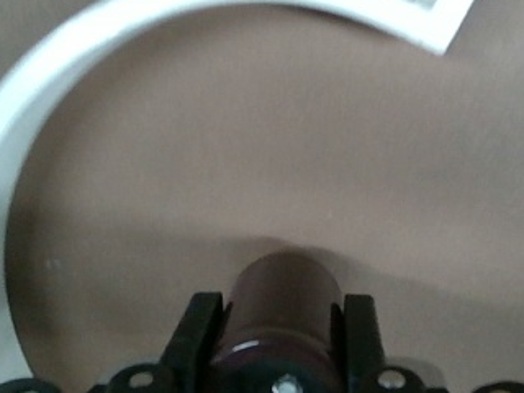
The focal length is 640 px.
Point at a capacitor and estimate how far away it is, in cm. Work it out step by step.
Position in the image: (274, 382)
Edge pixels: (210, 362), (341, 362)
Size in the image = 341 - 210 = 131 px
Real size ≈ 2.7 cm
Depth = focal length · real size / size in the image = 640 · 2.7 / 131 = 13.2 cm
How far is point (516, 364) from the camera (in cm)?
18.0
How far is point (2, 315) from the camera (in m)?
0.16
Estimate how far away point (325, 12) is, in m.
0.16
